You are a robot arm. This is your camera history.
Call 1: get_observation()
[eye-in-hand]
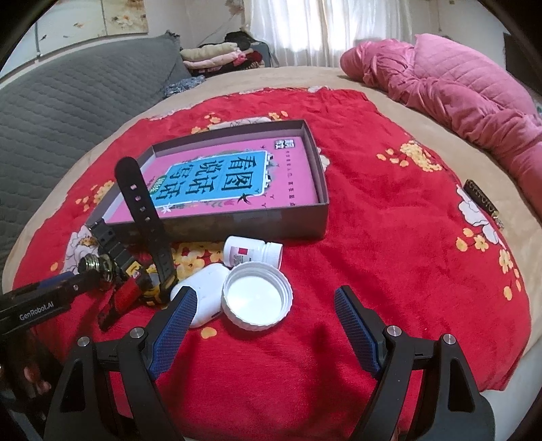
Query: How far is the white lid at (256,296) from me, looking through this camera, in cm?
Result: 14.5 centimetres
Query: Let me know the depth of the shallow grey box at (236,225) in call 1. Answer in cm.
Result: 18.2 centimetres
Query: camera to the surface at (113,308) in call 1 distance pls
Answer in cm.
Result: 14.4 centimetres
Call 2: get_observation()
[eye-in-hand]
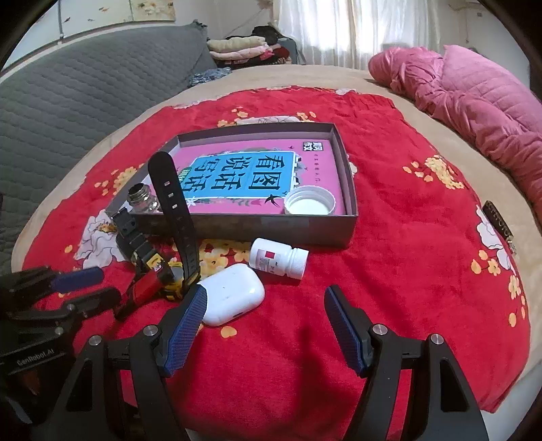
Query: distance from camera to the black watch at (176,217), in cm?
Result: 12.3 centimetres
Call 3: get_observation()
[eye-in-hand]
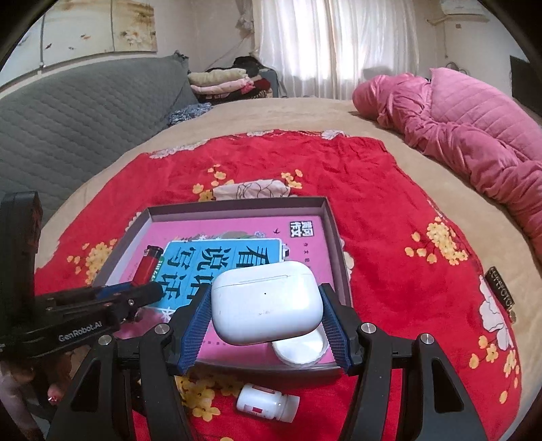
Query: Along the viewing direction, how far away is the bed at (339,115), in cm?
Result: 85.3 centimetres
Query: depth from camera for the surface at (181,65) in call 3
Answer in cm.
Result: 122.1 centimetres
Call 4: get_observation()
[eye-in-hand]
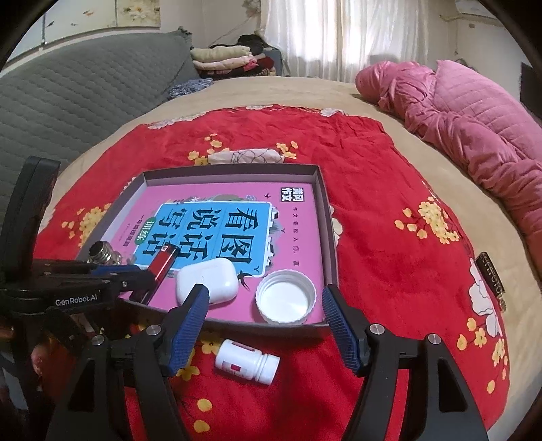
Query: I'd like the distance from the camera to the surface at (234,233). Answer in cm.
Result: 24.0 centimetres
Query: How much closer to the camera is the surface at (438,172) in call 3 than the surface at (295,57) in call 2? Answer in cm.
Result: 140.5 centimetres
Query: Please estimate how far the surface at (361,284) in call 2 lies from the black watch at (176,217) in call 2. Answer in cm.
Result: 14.9 centimetres
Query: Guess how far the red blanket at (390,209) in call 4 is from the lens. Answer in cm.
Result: 26.3 centimetres
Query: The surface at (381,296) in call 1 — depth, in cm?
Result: 13.7 centimetres
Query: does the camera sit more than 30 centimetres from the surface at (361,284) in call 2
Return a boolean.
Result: false
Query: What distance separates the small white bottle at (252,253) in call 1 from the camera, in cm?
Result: 16.3 centimetres
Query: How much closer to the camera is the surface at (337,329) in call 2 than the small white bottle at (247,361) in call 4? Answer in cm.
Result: 4.2 centimetres
